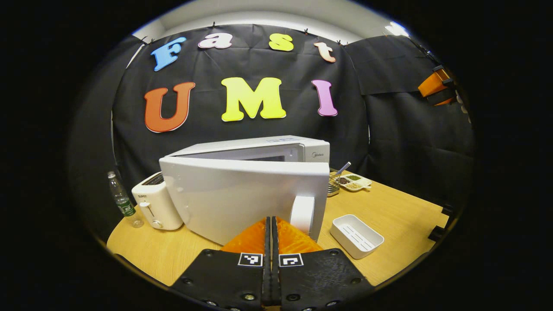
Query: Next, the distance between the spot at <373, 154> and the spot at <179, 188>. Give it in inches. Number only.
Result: 43.8
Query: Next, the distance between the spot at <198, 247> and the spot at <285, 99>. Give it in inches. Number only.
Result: 32.4
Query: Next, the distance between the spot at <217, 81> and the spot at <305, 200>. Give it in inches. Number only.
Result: 29.6
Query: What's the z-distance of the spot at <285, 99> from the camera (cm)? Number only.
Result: 71.1
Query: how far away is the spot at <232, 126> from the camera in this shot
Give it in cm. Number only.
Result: 64.8
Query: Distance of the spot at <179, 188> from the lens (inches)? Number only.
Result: 8.0
